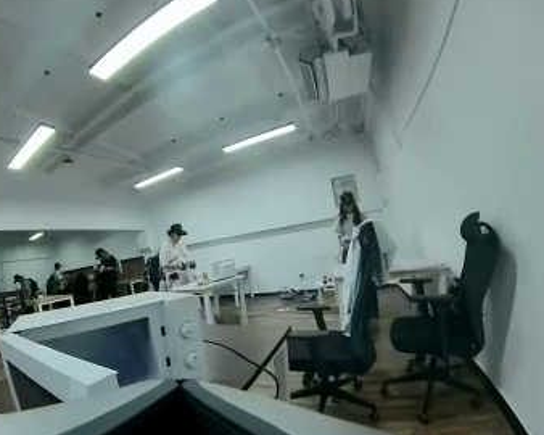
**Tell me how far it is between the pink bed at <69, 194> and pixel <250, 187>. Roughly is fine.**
pink bed not found

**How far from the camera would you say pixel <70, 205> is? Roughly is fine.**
13 feet

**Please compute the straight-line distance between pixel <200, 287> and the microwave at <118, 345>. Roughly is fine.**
8 feet

